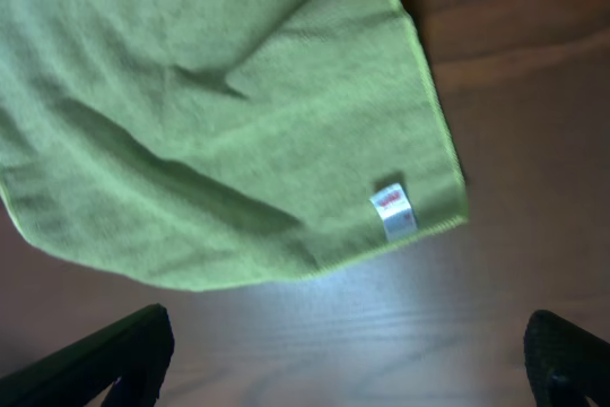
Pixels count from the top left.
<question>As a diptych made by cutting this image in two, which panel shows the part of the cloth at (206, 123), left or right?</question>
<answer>left</answer>
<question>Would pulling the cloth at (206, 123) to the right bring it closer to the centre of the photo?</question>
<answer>yes</answer>
